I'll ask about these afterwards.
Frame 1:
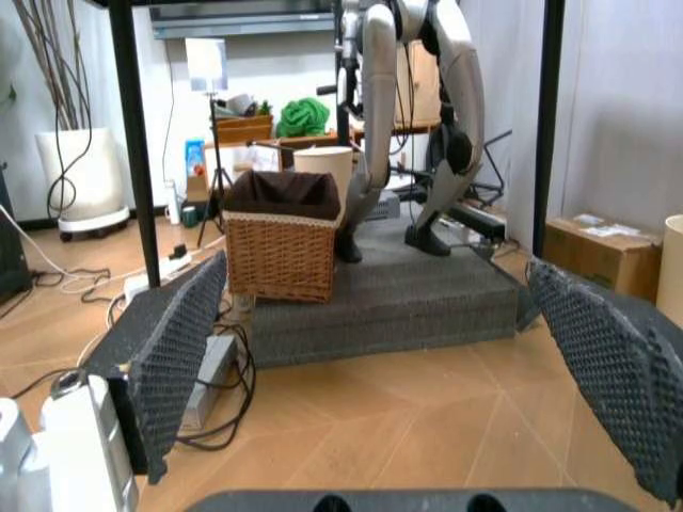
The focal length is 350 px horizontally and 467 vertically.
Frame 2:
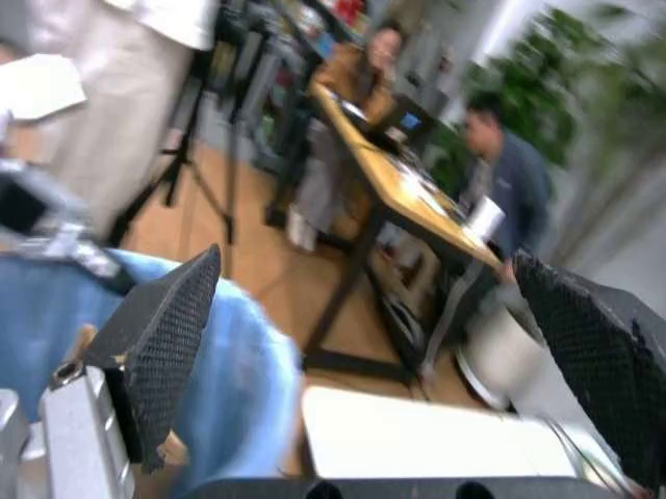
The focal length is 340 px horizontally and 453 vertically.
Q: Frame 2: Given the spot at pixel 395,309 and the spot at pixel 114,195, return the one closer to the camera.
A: The spot at pixel 114,195 is nearer the lens.
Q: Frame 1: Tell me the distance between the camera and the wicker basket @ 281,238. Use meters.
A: The wicker basket @ 281,238 sits about 0.9 m away.
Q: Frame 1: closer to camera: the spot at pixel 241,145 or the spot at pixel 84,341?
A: That's the spot at pixel 84,341.
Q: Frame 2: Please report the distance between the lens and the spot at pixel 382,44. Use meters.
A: Close to 1.9 m.
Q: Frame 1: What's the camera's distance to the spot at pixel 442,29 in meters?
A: It's about 1.1 m away.
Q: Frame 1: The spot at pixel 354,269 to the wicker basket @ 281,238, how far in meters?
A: Estimated: 0.3 m.
